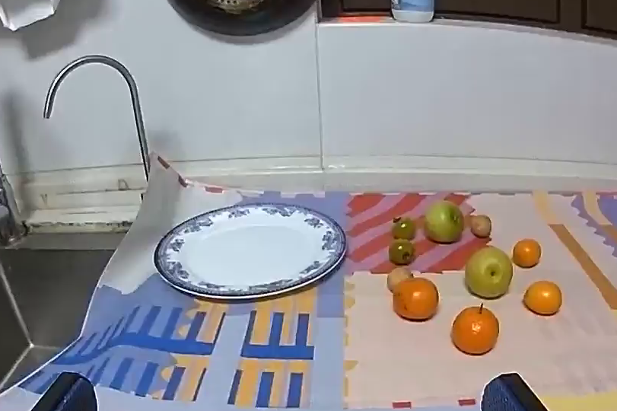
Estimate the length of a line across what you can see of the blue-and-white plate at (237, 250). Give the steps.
Physical size ≈ 21.8 cm
Opposite edges: (154, 254), (345, 248)
Size in the image = √((345 - 154)² + (254 - 248)²) = 191 px
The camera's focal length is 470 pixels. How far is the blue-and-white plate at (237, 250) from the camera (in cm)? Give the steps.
Depth = focal length · physical size / size in the image = 470 · 21.8 / 191 = 53.6 cm
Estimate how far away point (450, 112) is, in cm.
59.8
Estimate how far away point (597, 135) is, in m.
0.580
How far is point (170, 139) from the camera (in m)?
0.662
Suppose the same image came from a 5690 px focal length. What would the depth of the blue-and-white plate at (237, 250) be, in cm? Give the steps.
Depth = focal length · physical size / size in the image = 5690 · 21.8 / 191 = 649.4 cm
